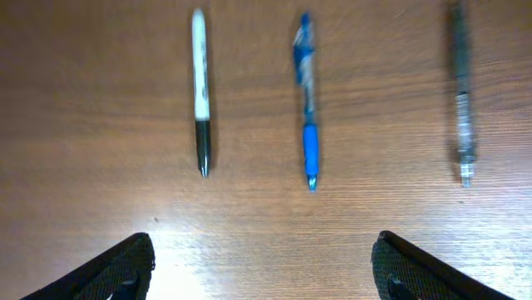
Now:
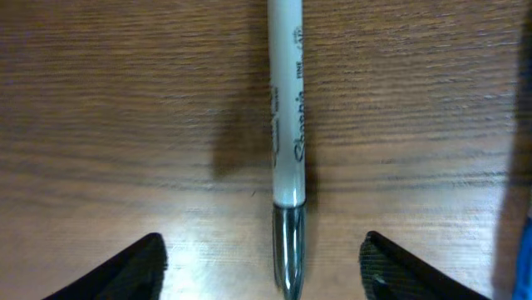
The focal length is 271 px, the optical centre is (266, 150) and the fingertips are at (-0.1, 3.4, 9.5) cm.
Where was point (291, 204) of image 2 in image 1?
[202, 118]
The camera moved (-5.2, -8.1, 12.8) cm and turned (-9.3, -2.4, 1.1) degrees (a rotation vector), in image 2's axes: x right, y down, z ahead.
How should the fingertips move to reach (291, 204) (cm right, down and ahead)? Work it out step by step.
In image 1: (202, 118)
Lens distortion: small
Without the rotation = (202, 118) rotated by (9.3, 2.4, -1.1) degrees = (211, 74)
Disparity in y = 74 - 204 = -130 px
Pixels from centre = 74 - 150 = -76 px
Depth = (focal length * move down - pixels from centre * move ahead) / disparity = (271 * (-8.1) - (-76) * 12.8) / (-130) = (-2195.1 - (-972.8)) / (-130) = -1222.3 / (-130) = 9.4 cm
Right of the camera = (x - centre x) * depth / focal length = (291 - 266) * 9.4 / 271 = 0.9 cm
Down from the camera = (y - centre y) * depth / focal length = (204 - 150) * 9.4 / 271 = 1.9 cm
Offset = (right, down, depth) - fingertips = (0.9, 1.9, 9.4) - (-0.1, 3.4, 9.5) = (1.0, -1.5, -0.1) cm
Between the fingers? maybe
